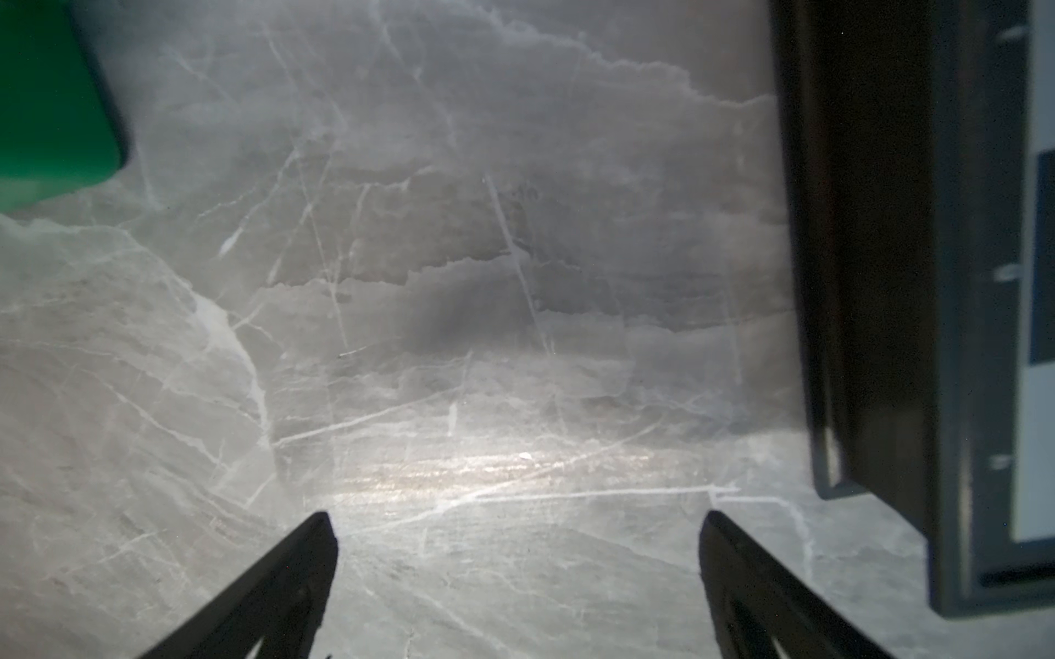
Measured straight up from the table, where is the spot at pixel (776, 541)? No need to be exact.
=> 0.00 m
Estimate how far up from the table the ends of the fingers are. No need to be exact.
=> 0.03 m
